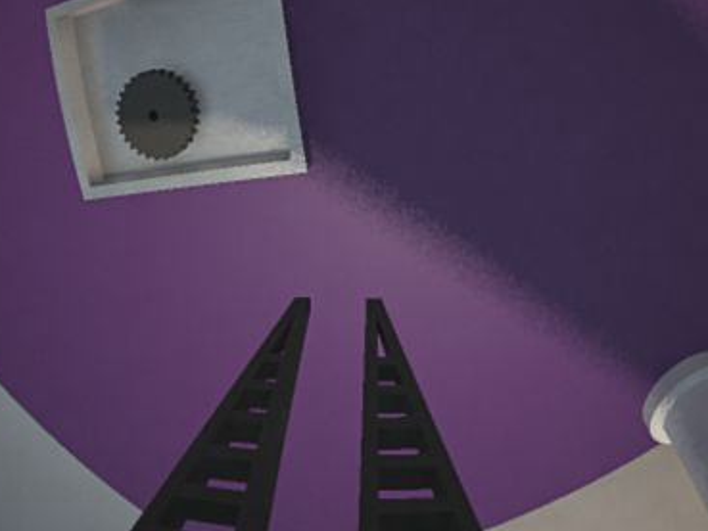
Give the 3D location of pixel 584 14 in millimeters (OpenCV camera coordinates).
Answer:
(124, -131, 204)

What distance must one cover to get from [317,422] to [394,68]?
0.258 m

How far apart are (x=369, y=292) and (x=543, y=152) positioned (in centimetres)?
13.3

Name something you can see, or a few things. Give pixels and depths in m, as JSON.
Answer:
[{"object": "gear", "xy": [169, 108], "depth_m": 0.233}, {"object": "tray", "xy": [208, 56], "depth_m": 0.227}]

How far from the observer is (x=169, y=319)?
313mm

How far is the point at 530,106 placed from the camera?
23.1cm

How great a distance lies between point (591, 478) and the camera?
375mm

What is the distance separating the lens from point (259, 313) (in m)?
0.304

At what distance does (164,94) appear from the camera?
9.03 inches

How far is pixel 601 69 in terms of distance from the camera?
0.217 metres

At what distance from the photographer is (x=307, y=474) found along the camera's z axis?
38.1 centimetres

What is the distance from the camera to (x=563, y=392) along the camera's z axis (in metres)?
0.323

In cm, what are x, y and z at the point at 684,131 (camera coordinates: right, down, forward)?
(20.1, -7.5, 22.8)
